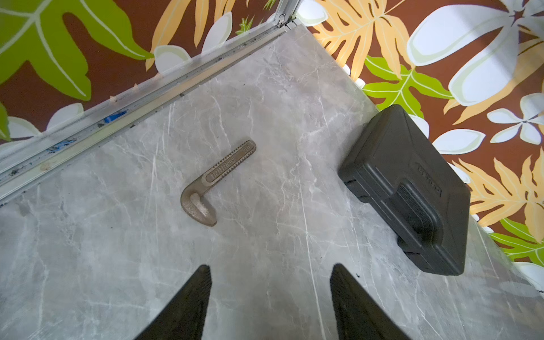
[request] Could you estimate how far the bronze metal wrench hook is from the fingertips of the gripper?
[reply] I estimate 5.7 inches.
